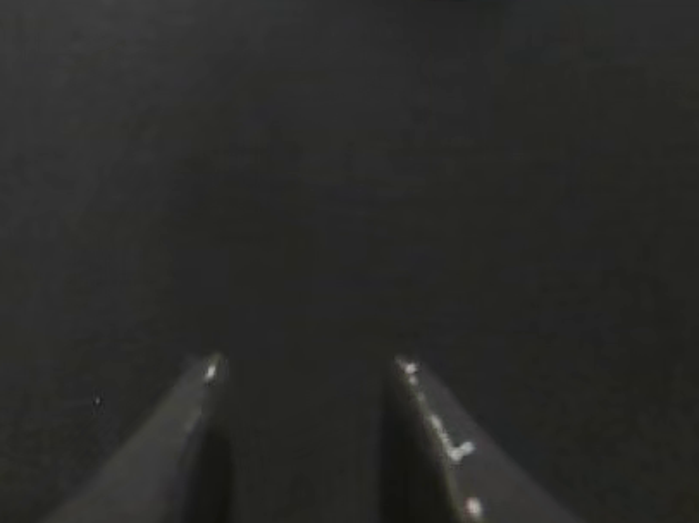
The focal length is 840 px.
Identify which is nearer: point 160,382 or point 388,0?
point 160,382

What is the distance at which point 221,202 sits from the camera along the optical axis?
377 mm

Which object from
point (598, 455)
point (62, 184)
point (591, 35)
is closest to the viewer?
point (598, 455)

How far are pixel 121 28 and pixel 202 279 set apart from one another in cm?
18.1

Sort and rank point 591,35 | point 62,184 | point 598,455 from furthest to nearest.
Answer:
1. point 591,35
2. point 62,184
3. point 598,455

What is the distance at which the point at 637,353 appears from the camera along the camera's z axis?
33.5cm

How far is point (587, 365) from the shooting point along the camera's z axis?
0.331 metres

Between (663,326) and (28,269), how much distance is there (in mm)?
258

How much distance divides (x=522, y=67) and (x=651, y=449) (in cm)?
20.4

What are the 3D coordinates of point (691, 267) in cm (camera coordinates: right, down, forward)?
(13.8, 0.2, 35.9)

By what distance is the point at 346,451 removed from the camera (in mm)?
308

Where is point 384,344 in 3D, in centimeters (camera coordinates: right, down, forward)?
(1.3, 3.2, 33.5)

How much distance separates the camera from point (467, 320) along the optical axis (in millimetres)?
342

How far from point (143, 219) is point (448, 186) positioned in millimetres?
137

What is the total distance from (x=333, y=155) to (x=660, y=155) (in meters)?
0.148

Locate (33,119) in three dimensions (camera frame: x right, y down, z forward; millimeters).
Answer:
(-158, -71, 410)

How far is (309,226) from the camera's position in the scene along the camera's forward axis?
37.0cm

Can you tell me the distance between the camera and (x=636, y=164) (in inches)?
15.50

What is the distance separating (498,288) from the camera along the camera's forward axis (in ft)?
1.153

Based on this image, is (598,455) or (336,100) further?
(336,100)

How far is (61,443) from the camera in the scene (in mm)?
308

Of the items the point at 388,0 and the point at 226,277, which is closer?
the point at 226,277

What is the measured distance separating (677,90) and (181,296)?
0.260 meters
